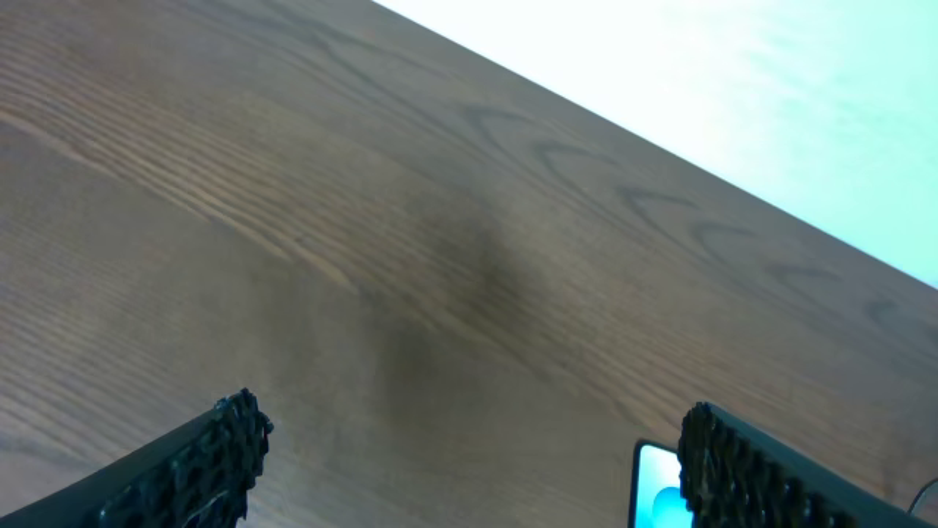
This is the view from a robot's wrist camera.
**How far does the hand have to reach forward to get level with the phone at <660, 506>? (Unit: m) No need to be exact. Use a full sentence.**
The remaining forward travel before the fingers are even with the phone at <660, 506> is 0.19 meters.

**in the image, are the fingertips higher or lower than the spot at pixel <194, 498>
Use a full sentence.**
The fingertips are higher in the image.

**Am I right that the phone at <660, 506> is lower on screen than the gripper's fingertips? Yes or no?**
Yes.

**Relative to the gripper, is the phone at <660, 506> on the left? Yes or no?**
no

